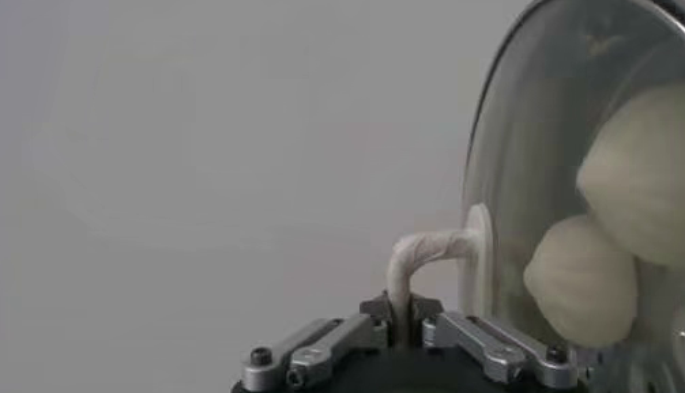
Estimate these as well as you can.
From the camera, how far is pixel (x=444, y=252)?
0.217 m
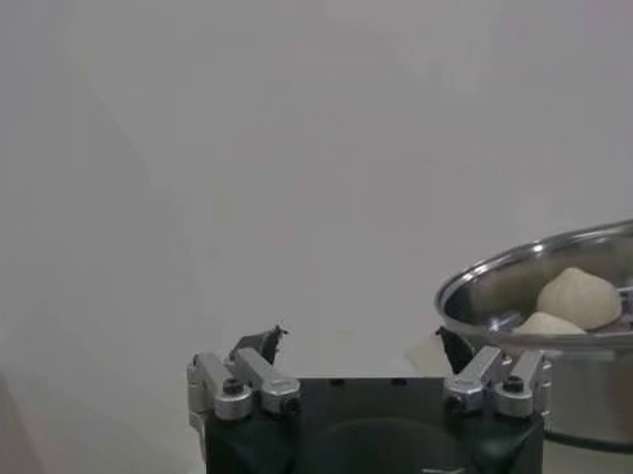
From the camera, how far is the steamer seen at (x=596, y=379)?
0.236 m
